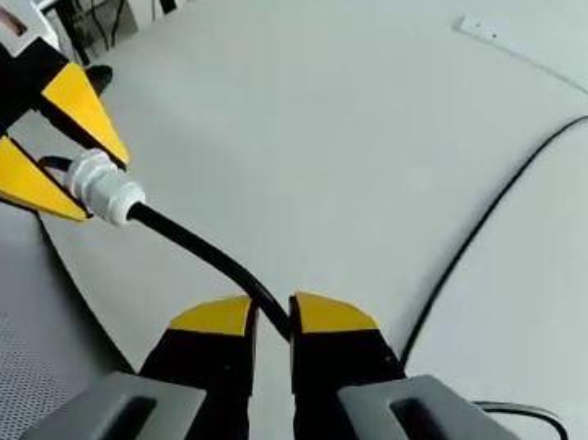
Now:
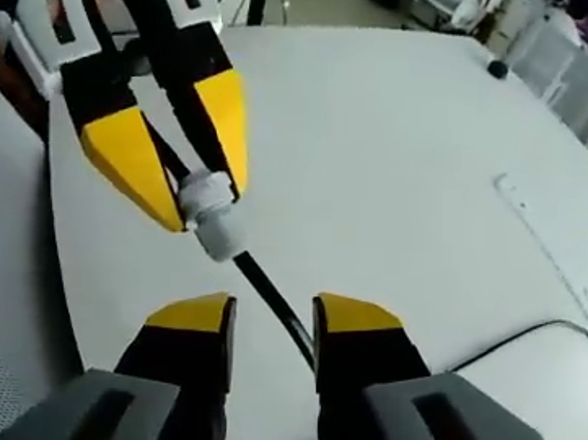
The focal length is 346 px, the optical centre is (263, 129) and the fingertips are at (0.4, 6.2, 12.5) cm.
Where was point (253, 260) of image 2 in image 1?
[153, 210]
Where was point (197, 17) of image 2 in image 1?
[28, 38]
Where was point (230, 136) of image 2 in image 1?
[89, 115]
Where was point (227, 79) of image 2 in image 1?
[68, 72]
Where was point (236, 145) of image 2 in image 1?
[98, 120]
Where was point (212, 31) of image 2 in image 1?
[44, 42]
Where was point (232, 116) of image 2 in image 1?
[85, 99]
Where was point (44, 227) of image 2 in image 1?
[64, 283]
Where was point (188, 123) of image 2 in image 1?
[61, 124]
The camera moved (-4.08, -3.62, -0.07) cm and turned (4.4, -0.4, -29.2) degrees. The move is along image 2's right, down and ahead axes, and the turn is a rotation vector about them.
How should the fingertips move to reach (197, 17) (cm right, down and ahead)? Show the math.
In image 1: (28, 38)
Lens distortion: too large to triangulate
Depth: about 13.1 cm
Right of the camera: about -2.6 cm
Down from the camera: about -4.5 cm
From the fingertips = (right, down, depth) - fingertips = (-2.6, -4.5, 13.1) - (0.4, 6.2, 12.5) = (-3.0, -10.7, 0.6) cm
Would closing now pinch that exact spot? no
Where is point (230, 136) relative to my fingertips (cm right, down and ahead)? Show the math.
In image 1: (89, 115)
Lens distortion: too large to triangulate
Depth: about 13.1 cm
Right of the camera = (x - centre x) * depth / focal length = (230 - 263) * 13.1 / 346 = -1.2 cm
Down from the camera = (y - centre y) * depth / focal length = (136 - 129) * 13.1 / 346 = 0.3 cm
From the fingertips = (right, down, depth) - fingertips = (-1.2, 0.3, 13.1) - (0.4, 6.2, 12.5) = (-1.6, -5.9, 0.6) cm
Would closing now pinch that exact spot? no
